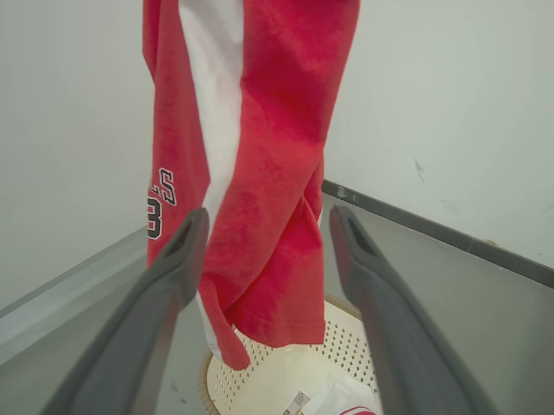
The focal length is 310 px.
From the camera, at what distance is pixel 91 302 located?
69.9 centimetres

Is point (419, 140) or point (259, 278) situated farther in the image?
point (419, 140)

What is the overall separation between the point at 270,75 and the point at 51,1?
615mm

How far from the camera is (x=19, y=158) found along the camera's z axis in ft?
1.838

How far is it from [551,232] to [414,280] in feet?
0.943

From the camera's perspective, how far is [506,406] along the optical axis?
1.717 ft

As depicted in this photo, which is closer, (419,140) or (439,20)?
(439,20)

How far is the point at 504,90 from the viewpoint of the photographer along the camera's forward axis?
0.622m

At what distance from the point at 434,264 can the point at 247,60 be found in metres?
0.825

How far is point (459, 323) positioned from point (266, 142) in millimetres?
714

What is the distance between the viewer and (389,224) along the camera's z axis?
0.925 metres

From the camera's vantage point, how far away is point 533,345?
620 millimetres

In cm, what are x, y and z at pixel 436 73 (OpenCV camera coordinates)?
(33.6, -28.3, 69.0)

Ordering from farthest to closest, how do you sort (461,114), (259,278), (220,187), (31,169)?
(461,114), (31,169), (259,278), (220,187)

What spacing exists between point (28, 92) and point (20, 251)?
0.337 meters

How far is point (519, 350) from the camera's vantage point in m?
0.611

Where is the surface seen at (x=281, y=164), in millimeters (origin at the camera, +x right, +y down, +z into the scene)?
(2, -20, 147)

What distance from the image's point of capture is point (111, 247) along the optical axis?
75.9 centimetres

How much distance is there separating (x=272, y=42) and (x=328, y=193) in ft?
3.017

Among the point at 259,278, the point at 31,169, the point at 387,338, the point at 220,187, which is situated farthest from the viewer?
the point at 31,169

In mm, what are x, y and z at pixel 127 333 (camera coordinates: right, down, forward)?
(-34, 28, 65)

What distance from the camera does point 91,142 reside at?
2.081 ft

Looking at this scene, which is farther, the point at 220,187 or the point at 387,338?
the point at 220,187
